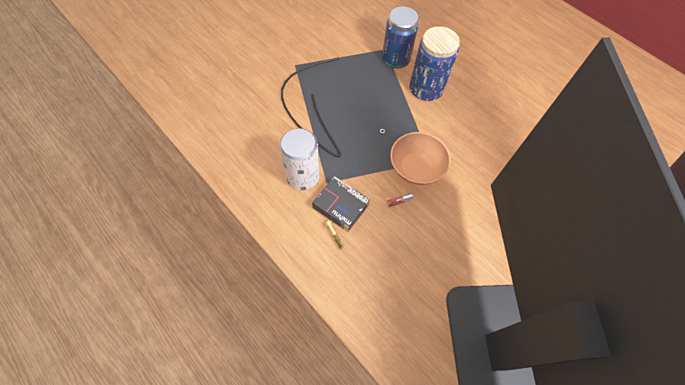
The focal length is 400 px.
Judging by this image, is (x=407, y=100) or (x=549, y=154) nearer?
(x=549, y=154)

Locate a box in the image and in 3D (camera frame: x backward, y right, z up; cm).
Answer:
(341,204), at (-75.2, -0.2, -2.2)

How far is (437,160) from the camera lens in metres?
0.814

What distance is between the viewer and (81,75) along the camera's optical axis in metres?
1.992

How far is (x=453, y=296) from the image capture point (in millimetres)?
696

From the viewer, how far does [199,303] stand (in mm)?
1513

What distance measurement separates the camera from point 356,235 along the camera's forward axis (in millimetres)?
753

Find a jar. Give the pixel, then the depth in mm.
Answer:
(433, 63), 791 mm

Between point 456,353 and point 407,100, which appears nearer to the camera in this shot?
point 456,353

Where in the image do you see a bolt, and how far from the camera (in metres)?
(334, 234), 0.740 metres

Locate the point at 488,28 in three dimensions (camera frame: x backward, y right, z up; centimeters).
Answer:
(-100.5, 36.4, 40.8)

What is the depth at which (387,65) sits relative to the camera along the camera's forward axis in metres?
0.932

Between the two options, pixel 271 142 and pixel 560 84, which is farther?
pixel 560 84

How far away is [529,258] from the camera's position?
22.36 inches

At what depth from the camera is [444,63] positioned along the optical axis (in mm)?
789

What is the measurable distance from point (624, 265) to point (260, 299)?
4.339ft

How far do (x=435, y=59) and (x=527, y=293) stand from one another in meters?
0.463

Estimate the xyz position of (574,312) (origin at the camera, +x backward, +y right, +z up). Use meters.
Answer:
(-0.422, 0.243, -0.126)

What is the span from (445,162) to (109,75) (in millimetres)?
1882

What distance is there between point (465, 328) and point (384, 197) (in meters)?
0.275
